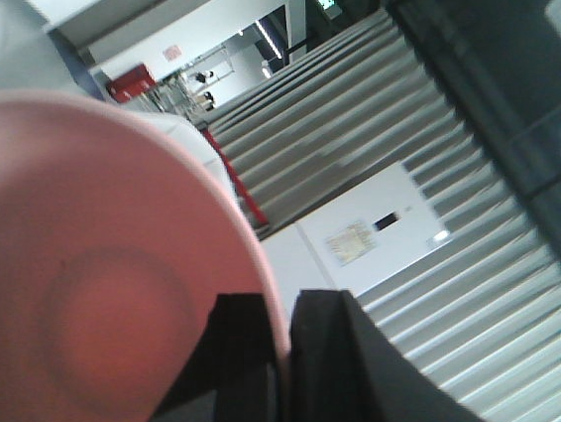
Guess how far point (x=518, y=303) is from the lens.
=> Approx. 3.257 m.
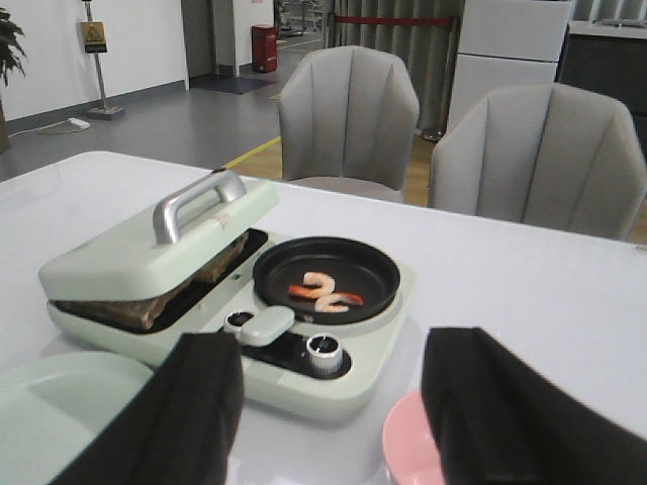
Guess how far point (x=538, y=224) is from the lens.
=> Approx. 1.266 m.
